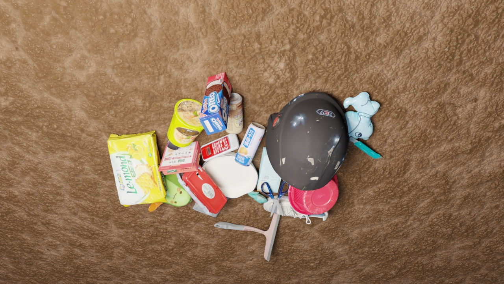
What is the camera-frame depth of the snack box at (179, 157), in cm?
116.1
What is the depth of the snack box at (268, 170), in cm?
123.4
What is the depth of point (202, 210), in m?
1.342
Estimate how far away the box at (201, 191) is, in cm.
123.4
